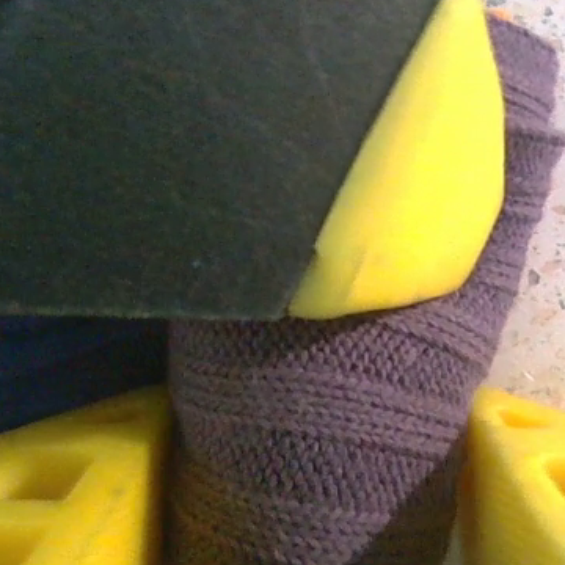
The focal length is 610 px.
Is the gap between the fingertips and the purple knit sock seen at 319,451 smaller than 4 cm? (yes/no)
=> Yes.
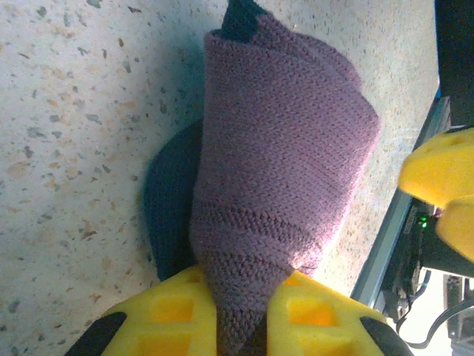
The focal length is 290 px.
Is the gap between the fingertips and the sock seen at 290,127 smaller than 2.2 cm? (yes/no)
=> No.
